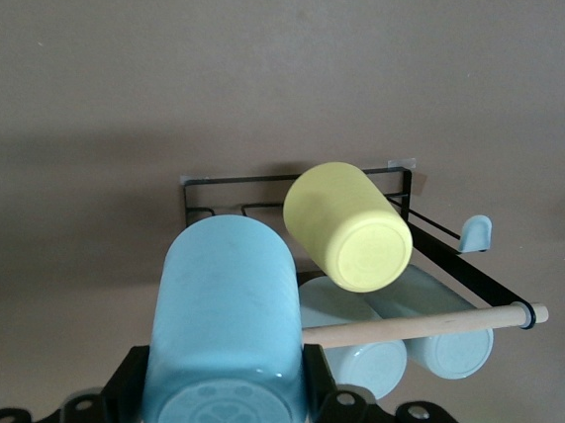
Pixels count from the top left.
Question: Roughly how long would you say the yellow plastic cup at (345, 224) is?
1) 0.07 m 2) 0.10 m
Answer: 2

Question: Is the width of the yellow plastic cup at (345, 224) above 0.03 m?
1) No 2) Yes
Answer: 2

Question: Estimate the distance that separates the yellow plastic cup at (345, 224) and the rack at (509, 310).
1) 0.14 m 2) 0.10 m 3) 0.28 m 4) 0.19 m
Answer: 1

